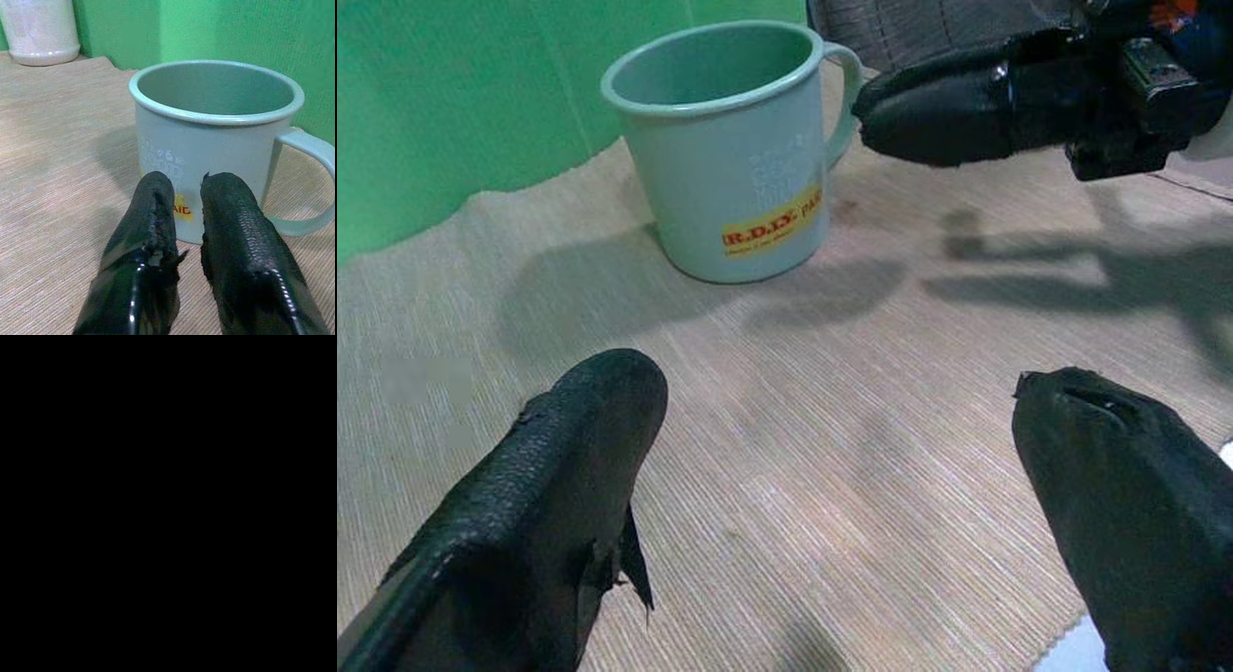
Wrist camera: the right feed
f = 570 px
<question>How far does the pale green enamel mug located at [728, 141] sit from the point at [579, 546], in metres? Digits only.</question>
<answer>0.16</answer>
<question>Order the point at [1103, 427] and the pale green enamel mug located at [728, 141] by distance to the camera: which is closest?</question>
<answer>point at [1103, 427]</answer>
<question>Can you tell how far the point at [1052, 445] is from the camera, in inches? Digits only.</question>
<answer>3</answer>
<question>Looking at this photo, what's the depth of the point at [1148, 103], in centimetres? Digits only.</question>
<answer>15</answer>
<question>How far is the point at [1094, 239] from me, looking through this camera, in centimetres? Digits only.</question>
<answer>23</answer>
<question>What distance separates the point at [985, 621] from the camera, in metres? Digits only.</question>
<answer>0.14</answer>
